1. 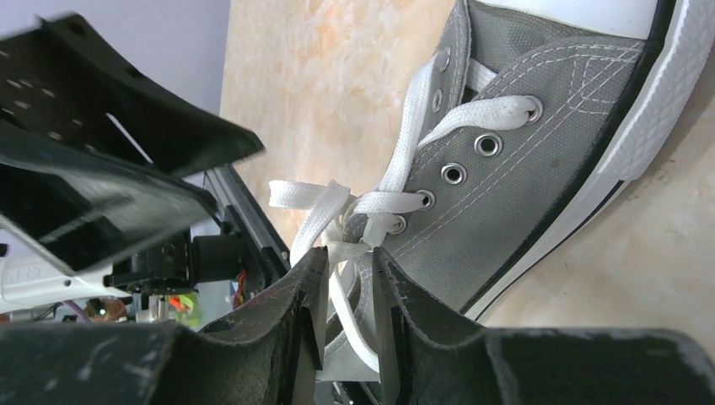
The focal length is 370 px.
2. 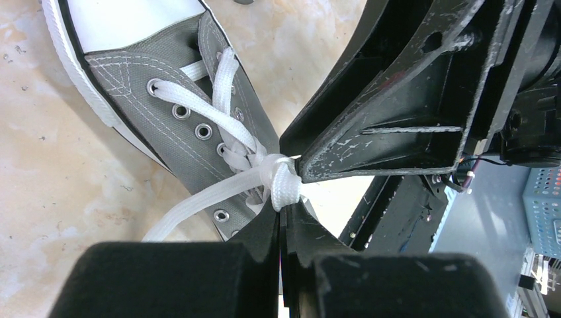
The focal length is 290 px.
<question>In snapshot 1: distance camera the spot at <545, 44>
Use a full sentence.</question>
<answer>The z-distance from the camera to the spot at <545, 44> is 108 millimeters.</answer>
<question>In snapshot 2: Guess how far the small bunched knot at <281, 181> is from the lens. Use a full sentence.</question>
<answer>The distance from the camera to the small bunched knot at <281, 181> is 127 millimeters.</answer>
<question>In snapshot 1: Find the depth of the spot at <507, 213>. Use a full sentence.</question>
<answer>Judging by eye, the spot at <507, 213> is 131 millimeters from the camera.</answer>
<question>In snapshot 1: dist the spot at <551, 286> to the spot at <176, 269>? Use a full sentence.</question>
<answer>The spot at <551, 286> and the spot at <176, 269> are 400 millimeters apart.</answer>
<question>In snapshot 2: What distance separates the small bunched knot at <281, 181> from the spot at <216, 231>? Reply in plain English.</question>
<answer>Straight-line distance, the small bunched knot at <281, 181> to the spot at <216, 231>: 105 millimeters.</answer>
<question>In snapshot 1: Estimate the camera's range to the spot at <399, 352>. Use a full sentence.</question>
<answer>The range from the camera to the spot at <399, 352> is 75 millimeters.</answer>
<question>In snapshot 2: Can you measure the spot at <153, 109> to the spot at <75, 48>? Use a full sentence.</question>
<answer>A string stretched from the spot at <153, 109> to the spot at <75, 48> would measure 43 millimeters.</answer>
